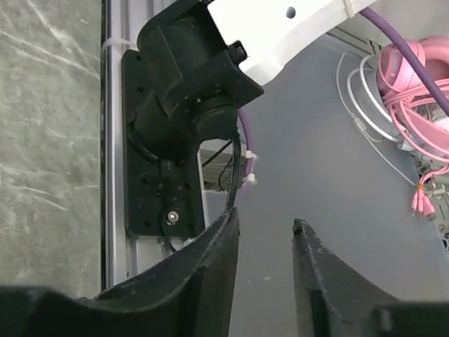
How far from the camera would you say the marble at (33, 6) is? Answer: The camera is 14.4 inches from the marble at (33, 6).
Does the end effector have to travel left to line up with the marble at (33, 6)? Return a boolean. Answer: true
